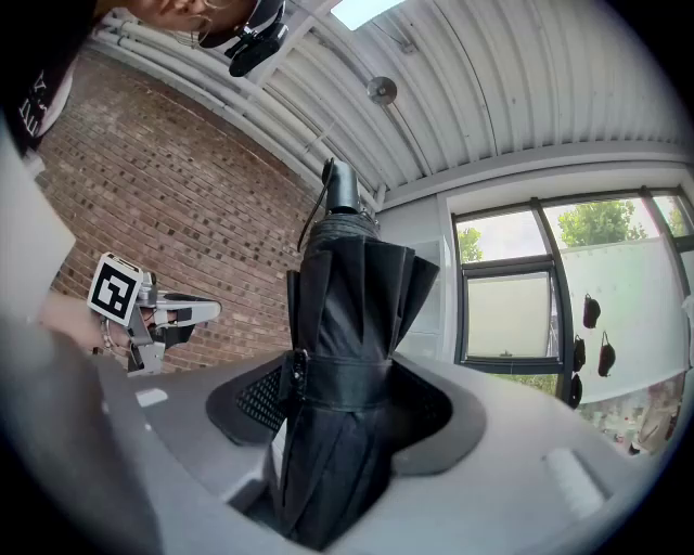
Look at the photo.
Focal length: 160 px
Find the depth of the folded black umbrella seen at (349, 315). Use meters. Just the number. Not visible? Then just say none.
0.088

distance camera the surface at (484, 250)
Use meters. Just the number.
1.235

